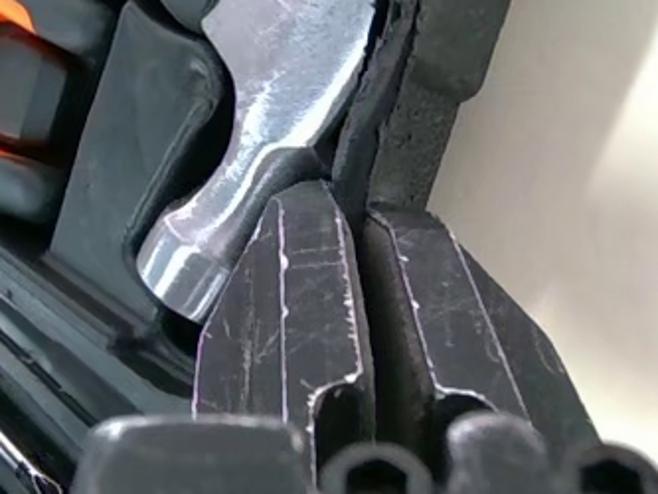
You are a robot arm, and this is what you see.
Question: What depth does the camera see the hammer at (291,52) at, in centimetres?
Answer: 10.6 centimetres

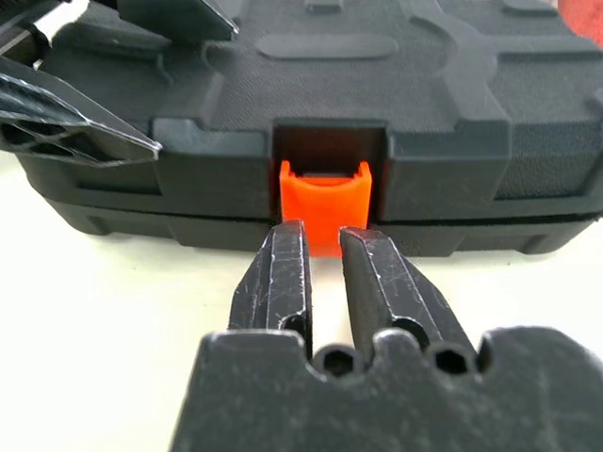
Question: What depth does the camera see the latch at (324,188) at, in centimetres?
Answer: 11.4 centimetres

